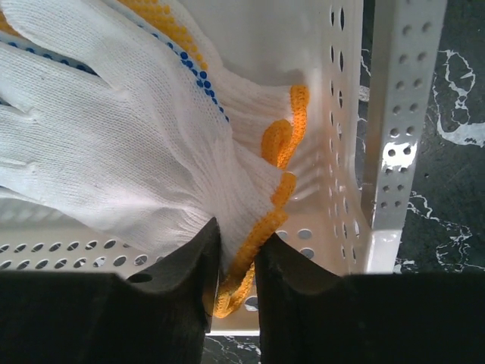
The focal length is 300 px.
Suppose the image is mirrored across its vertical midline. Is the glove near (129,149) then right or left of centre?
Right.
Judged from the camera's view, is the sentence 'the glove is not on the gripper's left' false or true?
False.
